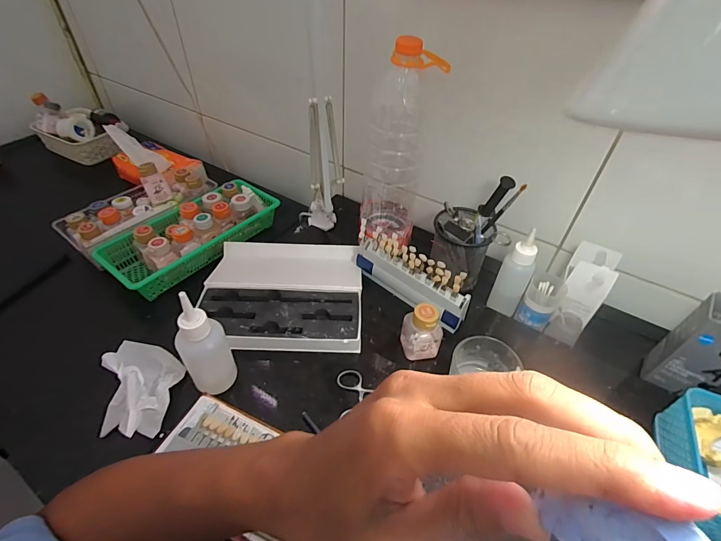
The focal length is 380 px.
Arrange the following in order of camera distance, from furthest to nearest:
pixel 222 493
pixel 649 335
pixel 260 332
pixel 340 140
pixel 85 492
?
pixel 340 140 → pixel 649 335 → pixel 260 332 → pixel 85 492 → pixel 222 493

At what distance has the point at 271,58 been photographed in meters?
0.859

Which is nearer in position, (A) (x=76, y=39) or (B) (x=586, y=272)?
(B) (x=586, y=272)

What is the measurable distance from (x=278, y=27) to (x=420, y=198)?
0.571 meters

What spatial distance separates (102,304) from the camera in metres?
0.725

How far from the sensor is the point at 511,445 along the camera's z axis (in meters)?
0.106

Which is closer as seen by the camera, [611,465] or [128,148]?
[611,465]

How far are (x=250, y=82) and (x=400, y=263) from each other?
0.643 m

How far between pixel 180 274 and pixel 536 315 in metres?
0.552

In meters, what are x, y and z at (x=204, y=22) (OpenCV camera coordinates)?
(-0.315, -0.501, 0.761)

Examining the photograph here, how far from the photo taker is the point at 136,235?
2.002 ft

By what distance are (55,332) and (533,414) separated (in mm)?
834

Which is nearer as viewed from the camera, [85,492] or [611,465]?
[611,465]

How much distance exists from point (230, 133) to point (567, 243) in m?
0.740

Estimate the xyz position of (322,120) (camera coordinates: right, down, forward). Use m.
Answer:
(-0.053, -0.209, 0.525)

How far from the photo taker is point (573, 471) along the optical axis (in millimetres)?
99

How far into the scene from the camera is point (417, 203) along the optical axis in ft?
1.926

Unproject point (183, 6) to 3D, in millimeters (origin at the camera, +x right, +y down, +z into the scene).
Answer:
(-342, -510, 730)

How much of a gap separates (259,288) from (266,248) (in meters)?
0.090

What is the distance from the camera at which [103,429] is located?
0.389 metres

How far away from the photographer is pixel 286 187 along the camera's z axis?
103.5cm

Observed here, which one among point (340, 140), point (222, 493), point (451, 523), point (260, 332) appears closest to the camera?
point (451, 523)

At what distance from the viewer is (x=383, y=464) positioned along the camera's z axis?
0.410 ft
